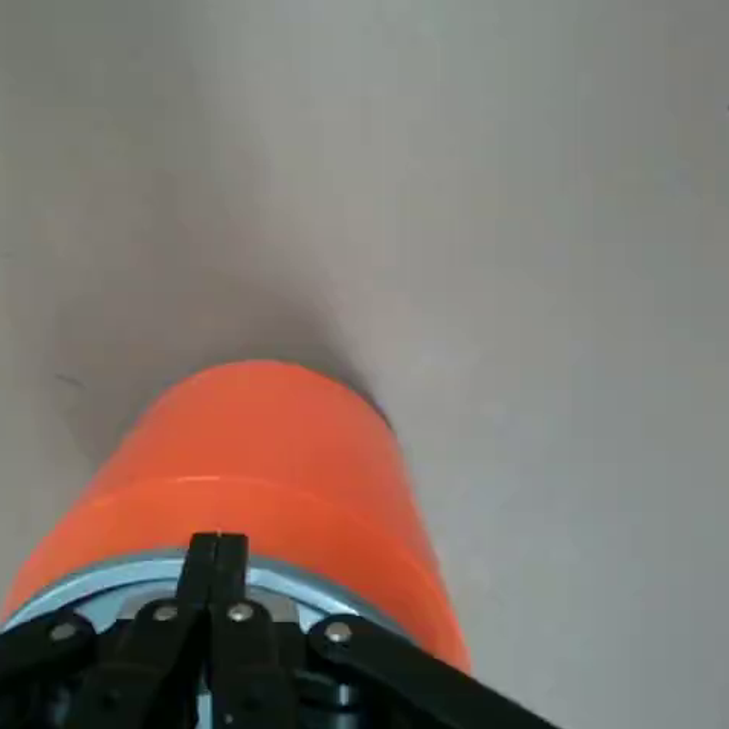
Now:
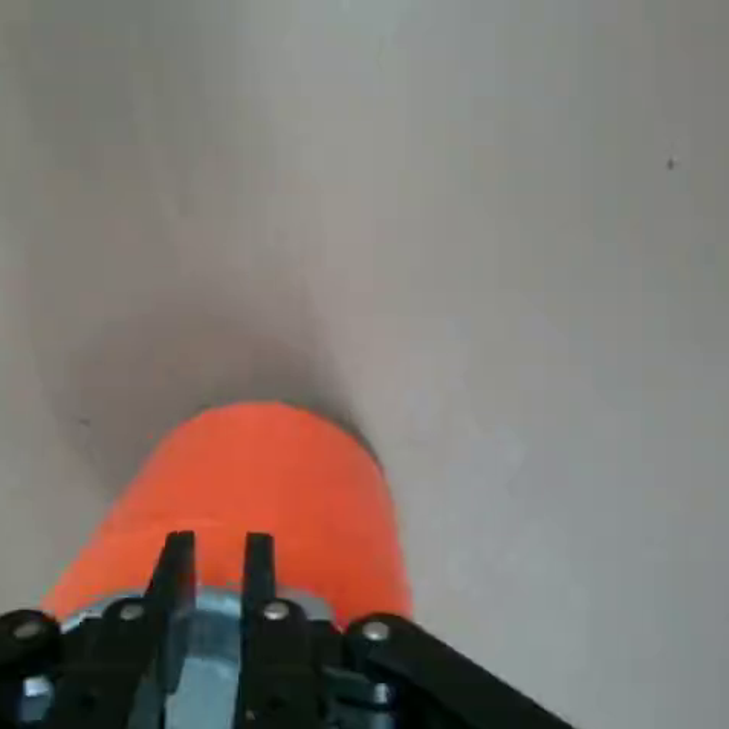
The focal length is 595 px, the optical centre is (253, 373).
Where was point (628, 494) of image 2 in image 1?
[656, 472]
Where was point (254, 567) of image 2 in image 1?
on the gripper
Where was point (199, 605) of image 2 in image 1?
moved
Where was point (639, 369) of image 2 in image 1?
[675, 336]
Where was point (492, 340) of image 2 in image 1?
[520, 299]
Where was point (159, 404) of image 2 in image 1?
[152, 362]
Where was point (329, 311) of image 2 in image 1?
[344, 262]
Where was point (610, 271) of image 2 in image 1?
[651, 227]
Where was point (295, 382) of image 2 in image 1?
[303, 341]
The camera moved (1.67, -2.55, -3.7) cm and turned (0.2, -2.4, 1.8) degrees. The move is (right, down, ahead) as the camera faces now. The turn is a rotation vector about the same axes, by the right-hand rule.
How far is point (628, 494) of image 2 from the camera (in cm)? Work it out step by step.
In image 1: (656, 472)
Lens distortion: small
With the camera's turn undone = (656, 472) rotated by (-0.2, 2.4, -1.8) degrees = (697, 464)
Parallax in x = 697 - 628 = 69 px
Pixels from centre = 697 - 253 = 444 px
Depth = (focal length · move right - pixels from centre · move ahead) / parallax = (595 · 1.67 - 444 · (-3.7)) / 69 = (993.65 - (-1642.8)) / 69 = 2636.45 / 69 = 38.2 cm
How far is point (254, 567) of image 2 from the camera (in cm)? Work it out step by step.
In image 1: it moves with the camera, so can't triangulate
Estimated depth ≈ 13.7 cm
